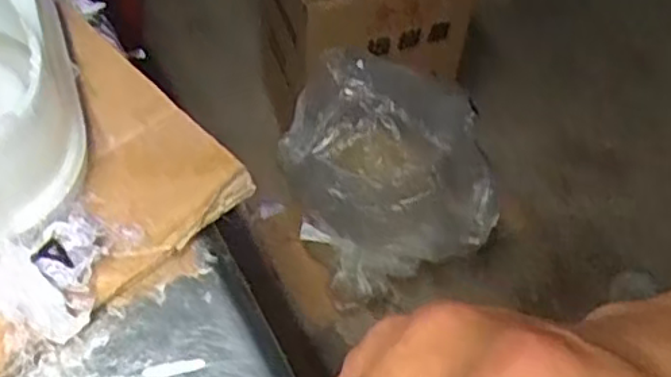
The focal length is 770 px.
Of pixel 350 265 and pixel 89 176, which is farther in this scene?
pixel 350 265

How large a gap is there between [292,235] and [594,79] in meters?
0.60

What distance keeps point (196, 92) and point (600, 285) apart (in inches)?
31.79

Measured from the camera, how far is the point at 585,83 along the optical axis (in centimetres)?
133.3

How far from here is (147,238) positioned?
321mm

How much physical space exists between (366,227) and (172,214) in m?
0.63

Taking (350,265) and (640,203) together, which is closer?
(350,265)

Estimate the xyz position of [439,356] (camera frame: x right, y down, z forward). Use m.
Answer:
(0.022, 0.035, 0.162)

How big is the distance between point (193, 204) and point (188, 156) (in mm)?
29

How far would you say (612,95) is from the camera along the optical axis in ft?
4.54

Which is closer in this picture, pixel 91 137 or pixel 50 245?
pixel 50 245

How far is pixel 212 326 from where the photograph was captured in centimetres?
30.9

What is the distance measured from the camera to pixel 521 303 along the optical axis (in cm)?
117.0

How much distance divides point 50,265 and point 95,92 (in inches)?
4.17

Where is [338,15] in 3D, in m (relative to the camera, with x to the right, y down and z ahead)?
(0.003, -0.224, 0.995)

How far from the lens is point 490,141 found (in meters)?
1.26

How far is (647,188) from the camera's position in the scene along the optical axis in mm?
1382

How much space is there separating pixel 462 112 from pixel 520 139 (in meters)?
0.31

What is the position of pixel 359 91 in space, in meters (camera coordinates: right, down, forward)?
(0.027, -0.110, 0.869)

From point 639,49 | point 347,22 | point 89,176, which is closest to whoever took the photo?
point 89,176

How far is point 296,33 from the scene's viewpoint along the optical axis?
1120 mm

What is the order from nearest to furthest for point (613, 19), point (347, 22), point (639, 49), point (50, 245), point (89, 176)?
1. point (50, 245)
2. point (89, 176)
3. point (347, 22)
4. point (613, 19)
5. point (639, 49)

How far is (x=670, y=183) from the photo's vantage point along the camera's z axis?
4.659 ft
